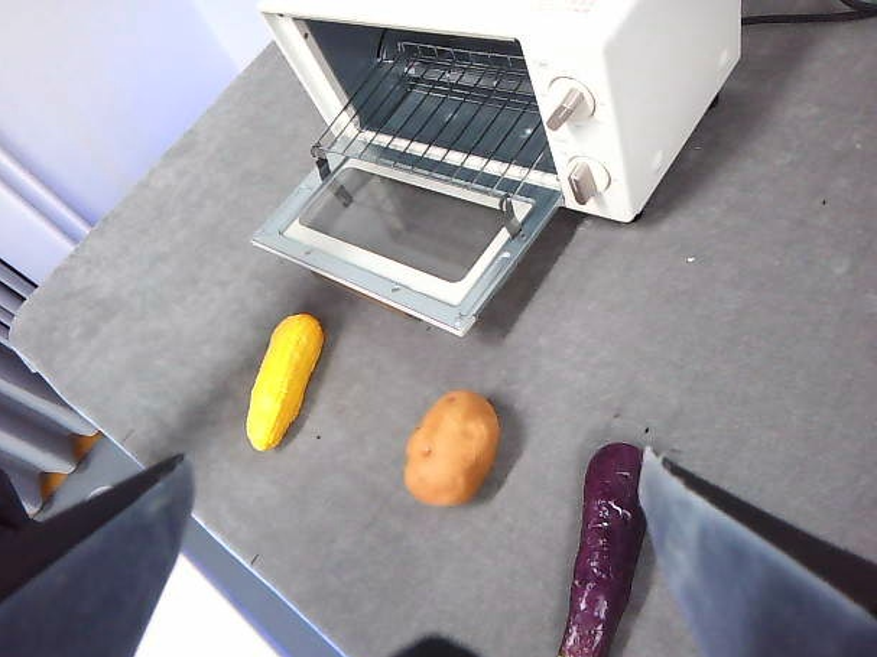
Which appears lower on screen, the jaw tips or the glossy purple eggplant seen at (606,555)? the glossy purple eggplant seen at (606,555)
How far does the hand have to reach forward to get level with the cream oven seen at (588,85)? 35.9 cm
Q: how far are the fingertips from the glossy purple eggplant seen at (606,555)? 31.8 cm
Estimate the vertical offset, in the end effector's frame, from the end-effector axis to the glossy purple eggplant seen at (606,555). 20.0 cm down
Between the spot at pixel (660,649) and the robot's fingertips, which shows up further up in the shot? the robot's fingertips
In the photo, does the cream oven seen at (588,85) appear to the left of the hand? no
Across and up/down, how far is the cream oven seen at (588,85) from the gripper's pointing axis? 11.0 cm right and 7.6 cm up
